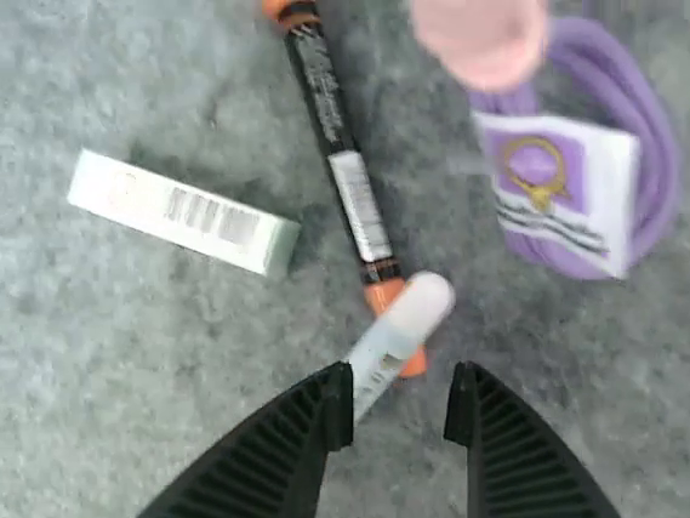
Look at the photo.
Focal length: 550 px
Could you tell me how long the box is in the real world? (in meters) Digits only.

0.062

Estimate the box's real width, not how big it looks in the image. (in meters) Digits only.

0.016

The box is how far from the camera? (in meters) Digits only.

0.143

